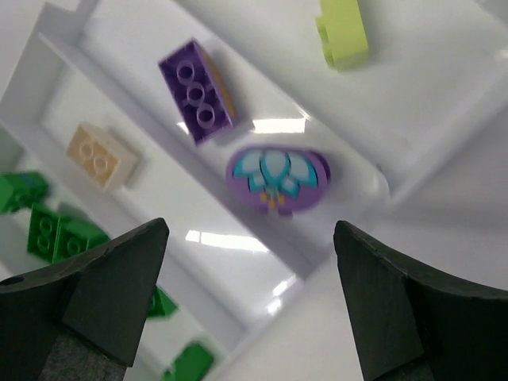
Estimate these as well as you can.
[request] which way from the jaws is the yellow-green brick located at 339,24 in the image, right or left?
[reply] right
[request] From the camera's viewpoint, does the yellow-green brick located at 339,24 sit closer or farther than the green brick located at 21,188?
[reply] closer
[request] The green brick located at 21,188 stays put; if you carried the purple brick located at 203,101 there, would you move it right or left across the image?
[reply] left
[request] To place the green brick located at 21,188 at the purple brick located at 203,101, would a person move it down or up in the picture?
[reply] up
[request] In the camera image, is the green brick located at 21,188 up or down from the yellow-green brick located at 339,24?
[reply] down
